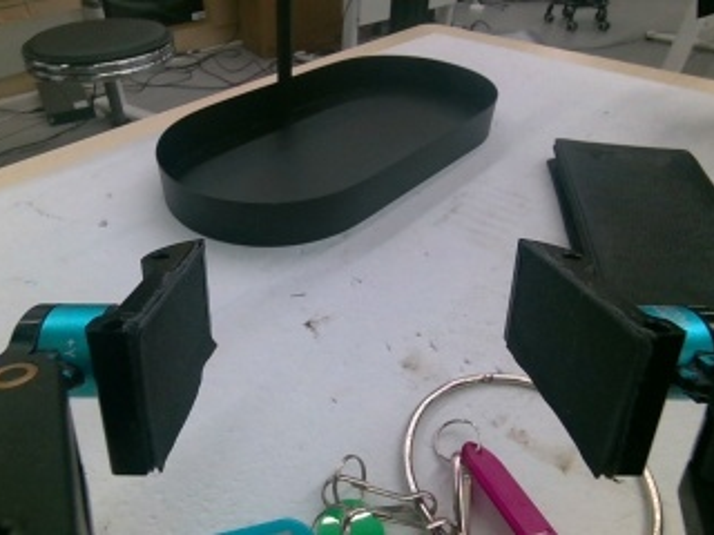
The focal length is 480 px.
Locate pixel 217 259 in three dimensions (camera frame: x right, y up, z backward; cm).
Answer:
(-7.9, 0.4, -26.7)

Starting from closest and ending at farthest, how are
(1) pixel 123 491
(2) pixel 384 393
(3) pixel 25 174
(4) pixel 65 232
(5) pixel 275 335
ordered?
(1) pixel 123 491, (2) pixel 384 393, (5) pixel 275 335, (4) pixel 65 232, (3) pixel 25 174

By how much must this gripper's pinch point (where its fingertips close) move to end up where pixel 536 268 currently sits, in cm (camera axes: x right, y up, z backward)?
(3.4, 0.6, 1.4)

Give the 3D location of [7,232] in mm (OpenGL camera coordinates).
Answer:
(-213, 21, -276)

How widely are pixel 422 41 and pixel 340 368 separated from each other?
546 millimetres

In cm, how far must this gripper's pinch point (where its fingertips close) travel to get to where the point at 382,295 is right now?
14.0

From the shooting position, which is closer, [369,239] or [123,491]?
[123,491]

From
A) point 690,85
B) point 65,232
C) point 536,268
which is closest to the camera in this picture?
point 536,268

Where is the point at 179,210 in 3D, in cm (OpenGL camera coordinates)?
(-10.7, 3.4, -28.2)

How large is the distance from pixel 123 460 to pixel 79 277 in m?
0.21

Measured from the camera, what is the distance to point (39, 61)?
91.4cm

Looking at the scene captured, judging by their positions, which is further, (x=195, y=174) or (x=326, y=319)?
(x=195, y=174)

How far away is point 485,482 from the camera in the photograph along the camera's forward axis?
0.17 metres

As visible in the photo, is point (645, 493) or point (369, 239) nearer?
point (645, 493)

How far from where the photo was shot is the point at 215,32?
2647mm

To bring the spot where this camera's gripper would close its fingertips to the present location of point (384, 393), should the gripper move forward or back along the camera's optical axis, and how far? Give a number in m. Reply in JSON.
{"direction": "forward", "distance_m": 0.092}

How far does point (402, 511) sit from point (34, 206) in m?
0.29

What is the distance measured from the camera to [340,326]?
234 millimetres

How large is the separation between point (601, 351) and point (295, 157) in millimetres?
311

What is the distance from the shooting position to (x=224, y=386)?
202 millimetres

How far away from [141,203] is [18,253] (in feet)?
0.25

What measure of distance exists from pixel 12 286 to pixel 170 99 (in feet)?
6.80

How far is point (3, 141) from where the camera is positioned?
1.71 meters

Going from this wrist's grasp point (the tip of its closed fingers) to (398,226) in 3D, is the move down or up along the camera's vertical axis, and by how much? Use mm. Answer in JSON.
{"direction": "up", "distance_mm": 32}

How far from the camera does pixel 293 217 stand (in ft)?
0.88

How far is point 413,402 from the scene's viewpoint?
0.20 m

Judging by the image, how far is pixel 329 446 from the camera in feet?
0.61
